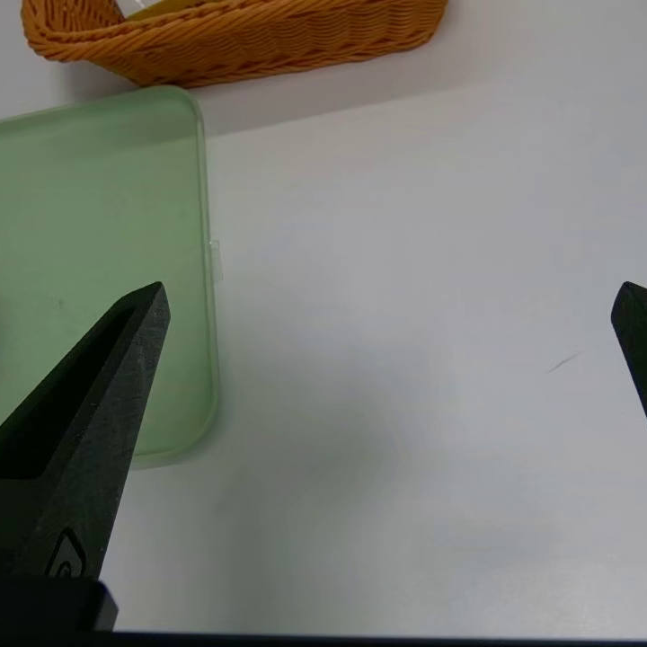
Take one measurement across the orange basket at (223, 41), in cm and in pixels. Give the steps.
True span ≈ 25.7 cm
Edges: (29, 43), (422, 43)
Span in the image = 422 - 29 = 393 px
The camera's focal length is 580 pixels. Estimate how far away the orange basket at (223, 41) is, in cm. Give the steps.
Distance from the camera = focal length · true span / span in the image = 580 · 25.7 / 393 = 37.9 cm
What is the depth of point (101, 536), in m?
0.09
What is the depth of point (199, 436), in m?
0.34
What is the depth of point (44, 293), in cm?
39.3
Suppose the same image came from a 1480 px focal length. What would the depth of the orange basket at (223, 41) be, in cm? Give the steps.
Distance from the camera = focal length · true span / span in the image = 1480 · 25.7 / 393 = 96.8 cm
